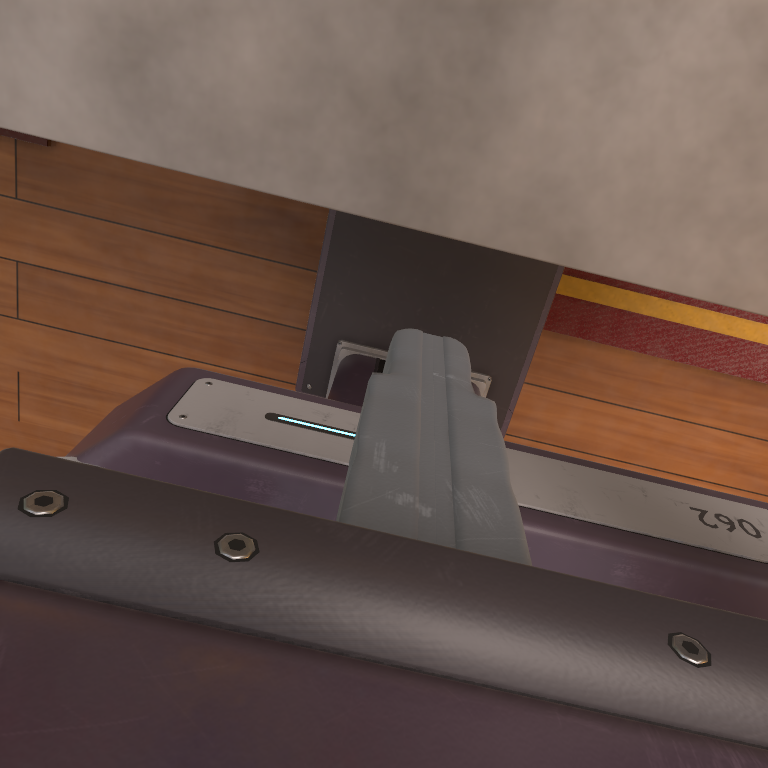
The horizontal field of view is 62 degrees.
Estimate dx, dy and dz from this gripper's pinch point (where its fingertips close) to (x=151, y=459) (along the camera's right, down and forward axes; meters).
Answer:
(-0.114, 0.037, 0.096)

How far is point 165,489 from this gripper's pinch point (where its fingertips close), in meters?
0.12

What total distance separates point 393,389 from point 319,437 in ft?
0.57

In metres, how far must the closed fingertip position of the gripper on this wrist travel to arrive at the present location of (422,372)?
0.03

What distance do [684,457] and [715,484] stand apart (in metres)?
0.11

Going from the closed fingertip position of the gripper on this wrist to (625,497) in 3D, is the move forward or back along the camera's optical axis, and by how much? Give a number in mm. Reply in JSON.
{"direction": "forward", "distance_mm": 137}

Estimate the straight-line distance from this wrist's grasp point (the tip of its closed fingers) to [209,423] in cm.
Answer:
14.5

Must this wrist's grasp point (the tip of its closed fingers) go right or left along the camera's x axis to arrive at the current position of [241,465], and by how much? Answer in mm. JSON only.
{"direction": "left", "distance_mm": 74}

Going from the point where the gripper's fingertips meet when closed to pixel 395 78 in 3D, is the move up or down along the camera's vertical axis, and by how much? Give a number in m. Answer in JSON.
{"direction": "up", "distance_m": 0.215}

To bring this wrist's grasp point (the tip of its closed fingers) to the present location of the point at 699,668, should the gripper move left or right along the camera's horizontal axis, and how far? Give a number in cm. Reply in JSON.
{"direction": "right", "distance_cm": 2.2}

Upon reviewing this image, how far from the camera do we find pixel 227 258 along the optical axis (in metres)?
1.31

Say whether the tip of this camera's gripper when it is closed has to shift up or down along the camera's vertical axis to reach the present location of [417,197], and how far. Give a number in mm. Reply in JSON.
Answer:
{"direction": "up", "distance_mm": 139}

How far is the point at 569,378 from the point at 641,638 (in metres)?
1.35

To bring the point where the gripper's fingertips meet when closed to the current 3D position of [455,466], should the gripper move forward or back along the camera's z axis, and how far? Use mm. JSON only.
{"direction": "back", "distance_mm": 70}

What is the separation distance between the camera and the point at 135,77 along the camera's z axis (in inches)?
18.35

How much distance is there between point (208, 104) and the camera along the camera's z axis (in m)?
0.47

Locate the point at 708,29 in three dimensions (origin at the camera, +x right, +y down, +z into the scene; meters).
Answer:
(0.220, -0.240, 0.431)

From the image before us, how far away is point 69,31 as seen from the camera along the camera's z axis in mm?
457

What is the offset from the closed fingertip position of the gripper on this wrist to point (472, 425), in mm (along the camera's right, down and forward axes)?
(7, 12, -54)

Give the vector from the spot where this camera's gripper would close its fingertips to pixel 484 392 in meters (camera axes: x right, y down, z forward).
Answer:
(0.165, 0.019, 0.933)
